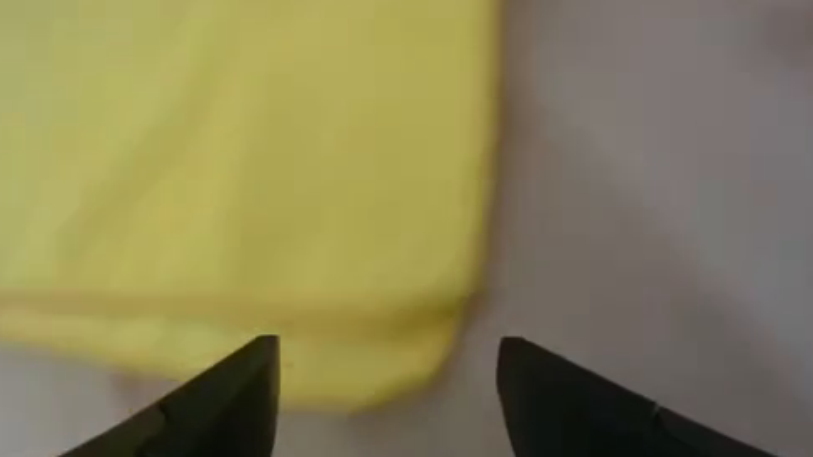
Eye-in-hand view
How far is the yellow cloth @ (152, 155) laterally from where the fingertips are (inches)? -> 3.0 in to the left
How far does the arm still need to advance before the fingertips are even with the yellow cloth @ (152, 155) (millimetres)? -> 88 mm
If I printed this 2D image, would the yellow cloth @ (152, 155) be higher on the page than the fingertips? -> yes
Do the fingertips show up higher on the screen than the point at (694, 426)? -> yes
